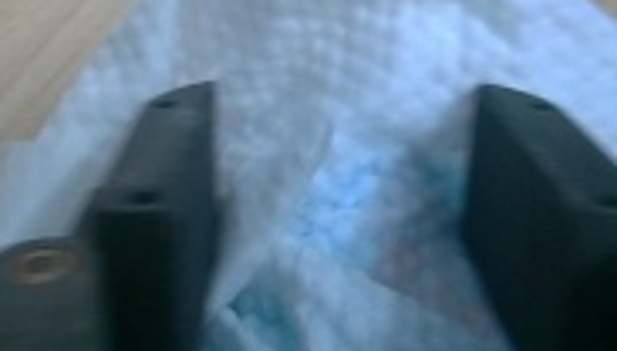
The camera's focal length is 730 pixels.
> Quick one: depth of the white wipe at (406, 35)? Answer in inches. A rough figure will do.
Approx. 5 inches.
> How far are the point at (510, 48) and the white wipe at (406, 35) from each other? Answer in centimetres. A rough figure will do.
Approx. 2 centimetres.
